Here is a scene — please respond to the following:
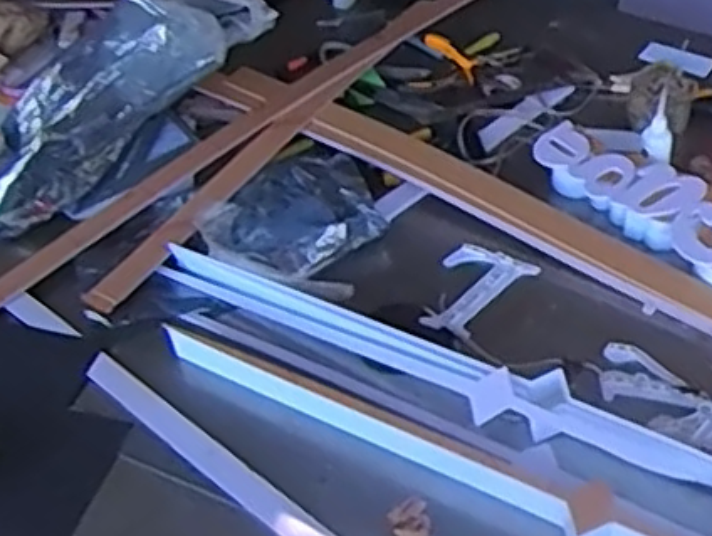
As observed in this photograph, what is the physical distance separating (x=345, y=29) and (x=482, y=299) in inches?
24.26

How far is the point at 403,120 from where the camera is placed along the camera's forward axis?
1.27 meters

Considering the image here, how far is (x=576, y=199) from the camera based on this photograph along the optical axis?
1.11m

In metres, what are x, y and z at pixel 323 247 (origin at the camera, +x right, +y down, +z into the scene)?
(-0.036, -0.023, 1.085)

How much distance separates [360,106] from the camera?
1.30m

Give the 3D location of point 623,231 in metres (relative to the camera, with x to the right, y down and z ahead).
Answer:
(0.295, -0.041, 1.064)

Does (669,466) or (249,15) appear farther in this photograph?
(249,15)

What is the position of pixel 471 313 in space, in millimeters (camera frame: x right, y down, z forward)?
(119, 47, 1011)

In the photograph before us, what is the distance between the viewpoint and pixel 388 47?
1.34 metres

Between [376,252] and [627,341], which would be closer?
[627,341]

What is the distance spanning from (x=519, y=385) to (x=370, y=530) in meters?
0.18

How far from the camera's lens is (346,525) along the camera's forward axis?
2.783ft

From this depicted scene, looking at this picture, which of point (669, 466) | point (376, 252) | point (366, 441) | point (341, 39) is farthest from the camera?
point (341, 39)

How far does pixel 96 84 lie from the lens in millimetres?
1141

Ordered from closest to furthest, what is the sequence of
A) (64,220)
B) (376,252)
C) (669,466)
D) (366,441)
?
(669,466) < (366,441) < (376,252) < (64,220)

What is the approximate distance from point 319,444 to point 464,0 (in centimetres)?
73.1

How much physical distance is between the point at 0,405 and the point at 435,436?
456 mm

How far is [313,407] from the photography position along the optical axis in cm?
95.6

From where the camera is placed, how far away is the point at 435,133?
1.19 m

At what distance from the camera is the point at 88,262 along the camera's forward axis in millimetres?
1147

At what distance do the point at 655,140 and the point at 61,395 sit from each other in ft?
2.32

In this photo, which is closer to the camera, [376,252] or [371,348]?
[371,348]

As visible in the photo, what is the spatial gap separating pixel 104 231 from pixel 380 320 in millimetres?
390
